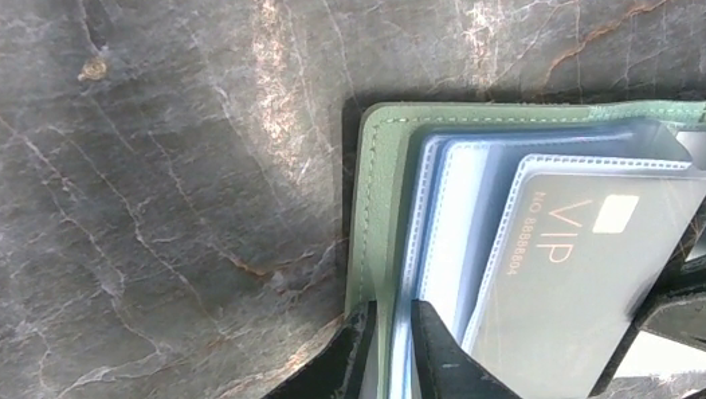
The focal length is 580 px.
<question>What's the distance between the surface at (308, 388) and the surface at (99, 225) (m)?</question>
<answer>roughly 0.056 m</answer>
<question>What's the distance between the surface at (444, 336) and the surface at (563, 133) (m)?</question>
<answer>roughly 0.061 m</answer>
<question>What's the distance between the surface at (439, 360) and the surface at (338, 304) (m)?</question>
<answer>roughly 0.051 m</answer>
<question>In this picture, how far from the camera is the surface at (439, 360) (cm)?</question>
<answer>Roughly 9.9 cm from the viewpoint.</answer>
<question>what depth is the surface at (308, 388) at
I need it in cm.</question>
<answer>Depth: 8.9 cm.</answer>
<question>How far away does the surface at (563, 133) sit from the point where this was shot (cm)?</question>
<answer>I'd say 14.1 cm.</answer>
